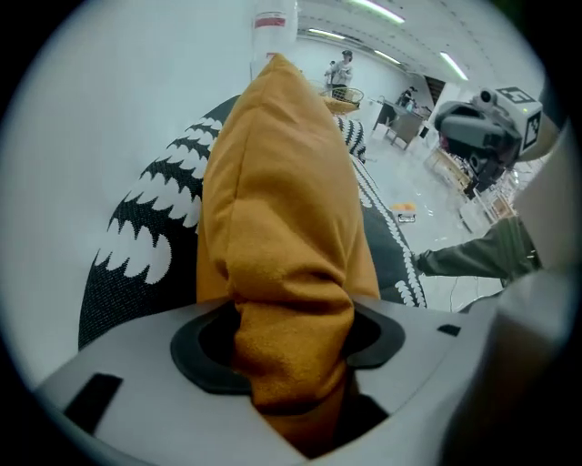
The depth of the surface at (x=380, y=202) exceeds that of the surface at (x=385, y=241) by 11 centimetres.
The depth of the surface at (x=358, y=174) exceeds that of the surface at (x=366, y=217) by 15 centimetres.
The depth of the surface at (x=415, y=201) exceeds that of the surface at (x=374, y=250) by 76 centimetres.
From the lens, the surface at (x=399, y=136) is about 191 centimetres away.
